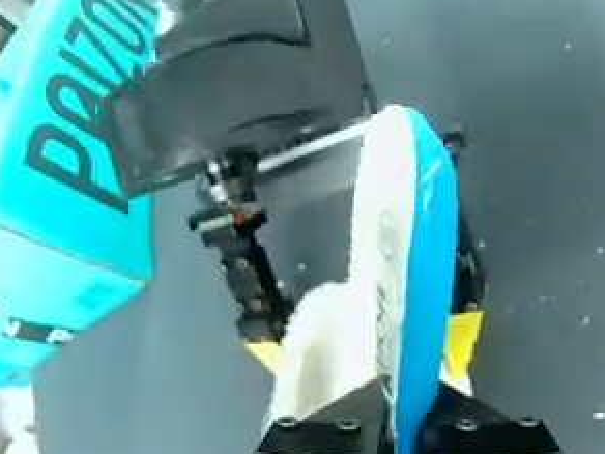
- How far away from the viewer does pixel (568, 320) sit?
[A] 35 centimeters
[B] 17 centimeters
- [B]
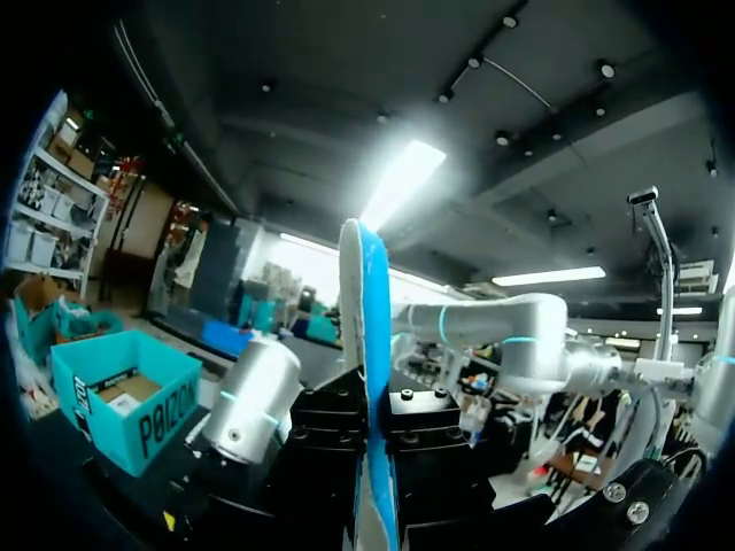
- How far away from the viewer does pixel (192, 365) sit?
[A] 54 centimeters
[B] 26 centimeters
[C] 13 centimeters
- [A]
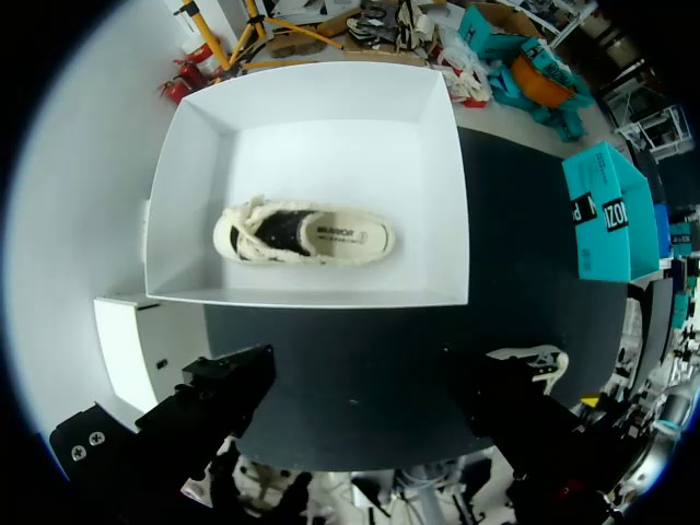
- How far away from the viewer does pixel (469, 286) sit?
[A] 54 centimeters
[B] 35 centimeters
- [B]
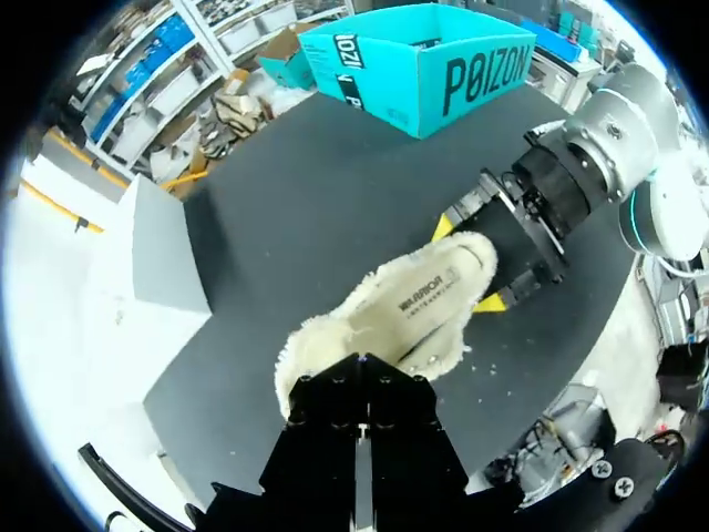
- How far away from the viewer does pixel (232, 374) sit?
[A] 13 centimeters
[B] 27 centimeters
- [B]
